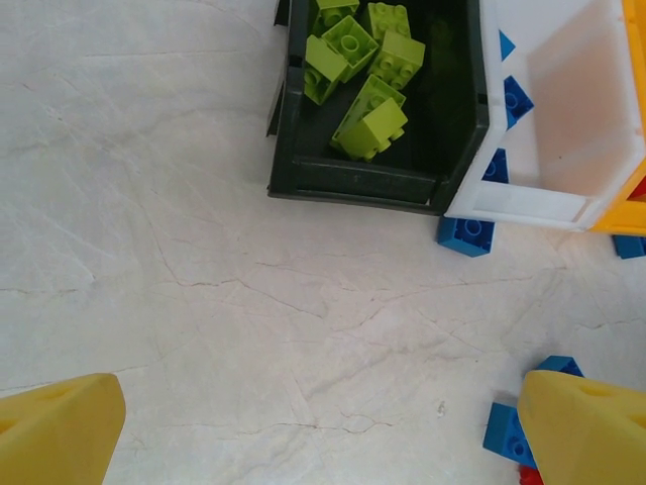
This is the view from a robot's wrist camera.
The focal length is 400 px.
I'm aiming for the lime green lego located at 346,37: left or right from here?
Right
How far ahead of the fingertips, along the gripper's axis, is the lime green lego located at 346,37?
Roughly 0.249 meters
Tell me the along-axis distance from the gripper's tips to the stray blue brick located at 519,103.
Roughly 0.261 meters
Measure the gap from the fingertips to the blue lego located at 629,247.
Roughly 0.351 meters
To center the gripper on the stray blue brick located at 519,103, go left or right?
Right
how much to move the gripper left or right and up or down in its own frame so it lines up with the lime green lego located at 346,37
0.021 meters right, then 0.081 meters up
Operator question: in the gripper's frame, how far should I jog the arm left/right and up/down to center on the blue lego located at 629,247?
0.260 meters right, then 0.074 meters down
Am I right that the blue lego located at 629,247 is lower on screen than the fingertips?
No
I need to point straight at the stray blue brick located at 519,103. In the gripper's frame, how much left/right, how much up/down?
0.160 meters right, then 0.035 meters up
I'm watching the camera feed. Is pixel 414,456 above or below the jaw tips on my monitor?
Below
